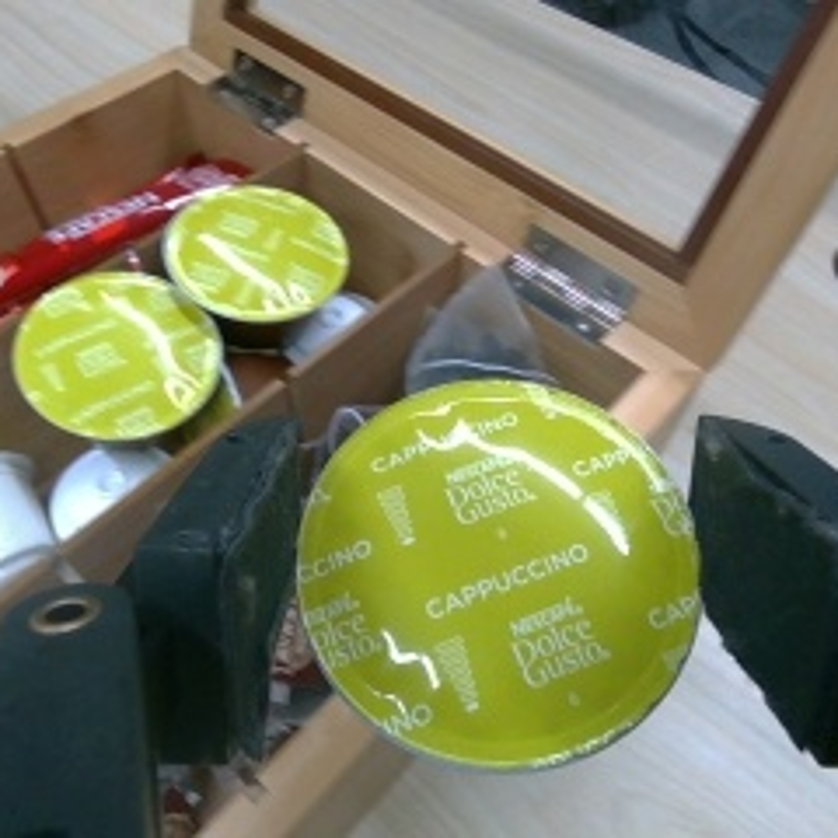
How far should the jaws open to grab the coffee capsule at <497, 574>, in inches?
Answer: approx. 2 inches
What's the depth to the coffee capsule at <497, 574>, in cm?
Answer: approx. 9 centimeters
